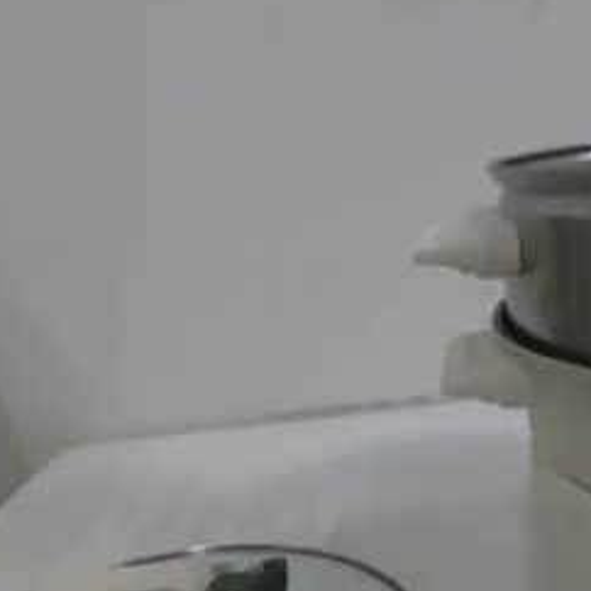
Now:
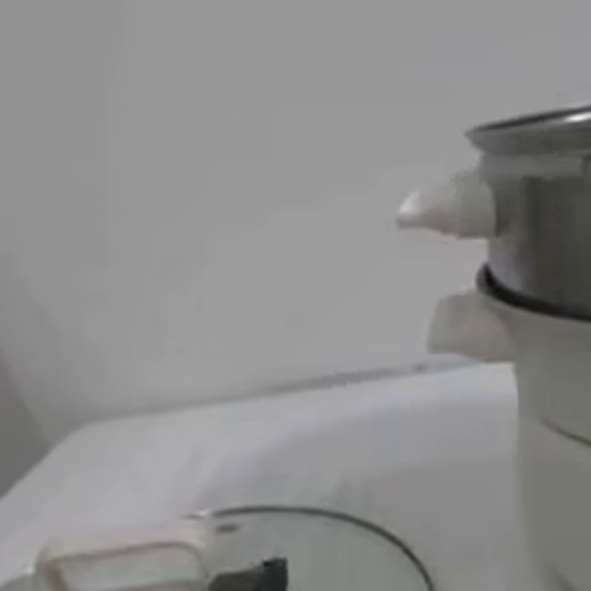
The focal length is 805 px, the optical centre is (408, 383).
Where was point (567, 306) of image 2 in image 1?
out of view
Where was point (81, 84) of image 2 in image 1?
[83, 99]
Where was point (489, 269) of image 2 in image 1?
[507, 310]
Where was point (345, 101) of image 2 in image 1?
[353, 127]
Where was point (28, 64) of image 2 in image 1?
[28, 77]
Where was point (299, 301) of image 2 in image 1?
[297, 328]
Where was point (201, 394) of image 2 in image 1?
[193, 420]
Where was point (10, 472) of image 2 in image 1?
out of view
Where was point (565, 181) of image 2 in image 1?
out of view
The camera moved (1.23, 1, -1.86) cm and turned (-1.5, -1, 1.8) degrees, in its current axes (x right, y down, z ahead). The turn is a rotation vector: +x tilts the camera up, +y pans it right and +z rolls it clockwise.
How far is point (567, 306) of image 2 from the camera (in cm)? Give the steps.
Same point in image 1: out of view, so can't triangulate
Depth ~ 31.9 cm
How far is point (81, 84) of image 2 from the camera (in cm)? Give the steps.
Same point in image 1: (83, 99)
Lens distortion: small
Corrected for the turn = (83, 99) rotated by (1.5, 1, -1.8) degrees = (87, 87)
Disparity in x = 87 - 81 = 6 px, too small to triangulate
Depth ~ 67.9 cm
